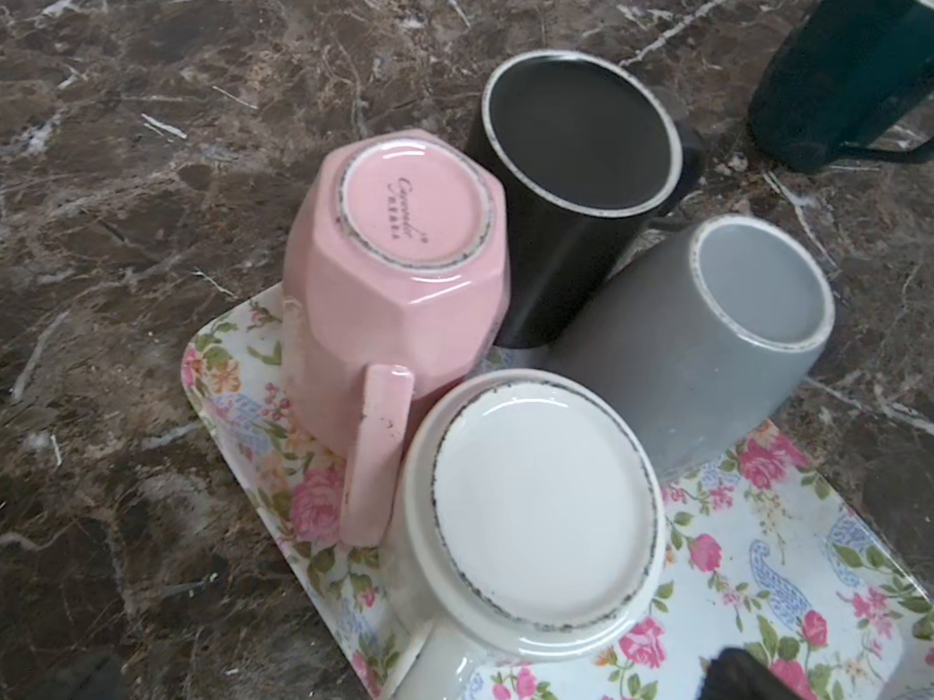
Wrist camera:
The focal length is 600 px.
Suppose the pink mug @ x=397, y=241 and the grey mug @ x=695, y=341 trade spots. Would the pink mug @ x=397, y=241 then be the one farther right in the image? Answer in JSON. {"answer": "yes"}
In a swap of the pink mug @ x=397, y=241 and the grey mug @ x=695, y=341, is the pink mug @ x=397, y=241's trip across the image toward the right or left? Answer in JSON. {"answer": "right"}
